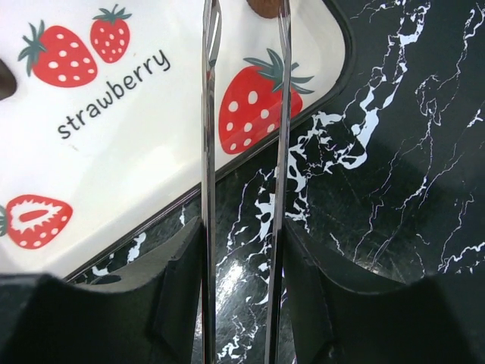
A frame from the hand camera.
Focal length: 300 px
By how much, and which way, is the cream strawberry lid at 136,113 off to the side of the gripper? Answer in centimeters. left: 8.5 cm
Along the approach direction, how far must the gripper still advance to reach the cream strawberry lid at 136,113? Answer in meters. 0.115 m
